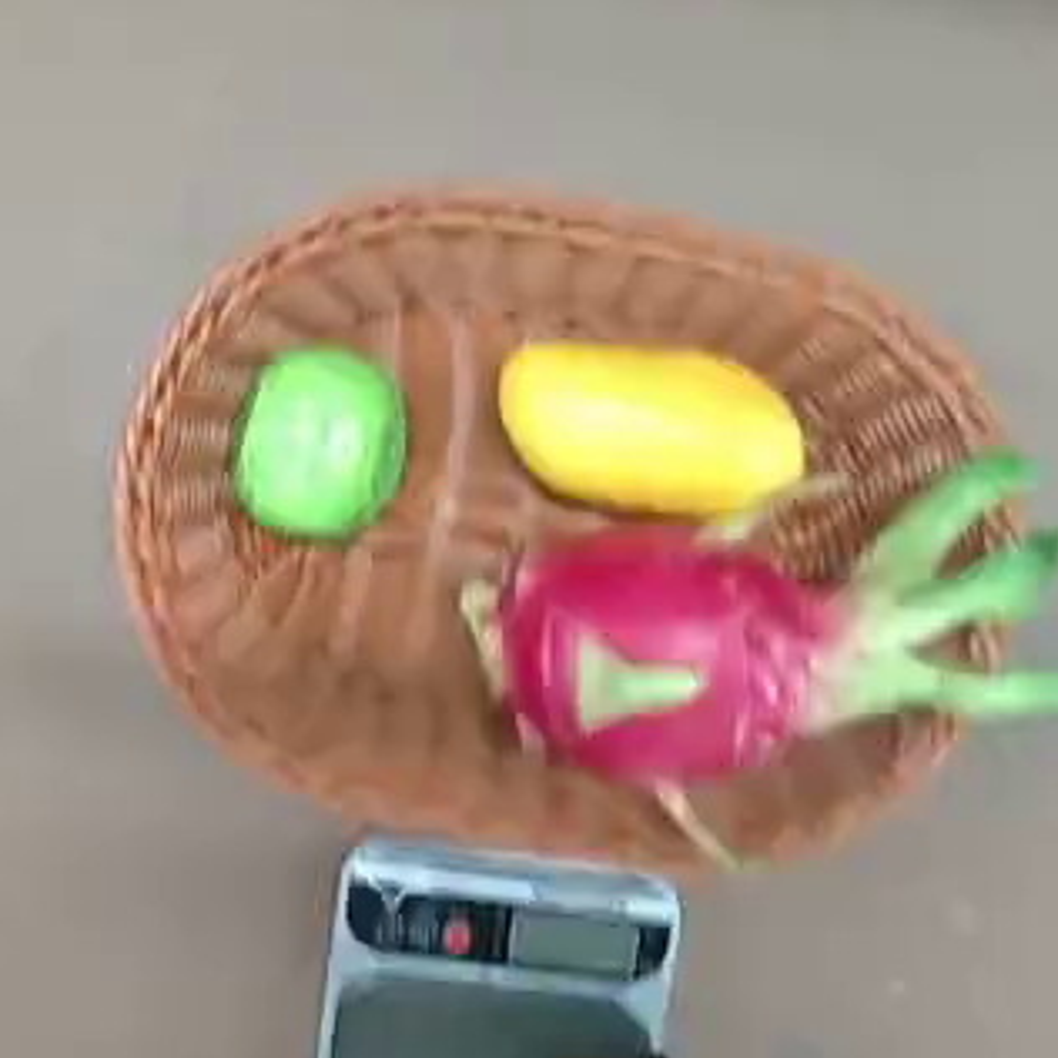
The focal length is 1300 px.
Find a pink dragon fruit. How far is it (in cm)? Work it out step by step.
Position in the image: (651, 651)
Opposite edges: (526, 737), (1051, 577)
Size in the image = sqrt((1051 - 526)^2 + (737 - 577)^2) = 549 px
True size ≈ 20.0 cm
Depth = focal length * true size / size in the image = 1300 * 20.0 / 549 = 47.4 cm
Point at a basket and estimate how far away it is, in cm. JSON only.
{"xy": [323, 657], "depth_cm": 55.7}
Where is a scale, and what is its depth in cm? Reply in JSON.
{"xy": [487, 969], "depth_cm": 56.2}
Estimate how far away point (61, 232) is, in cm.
54.4
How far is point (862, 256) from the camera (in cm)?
53.8
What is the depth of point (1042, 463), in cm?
54.7
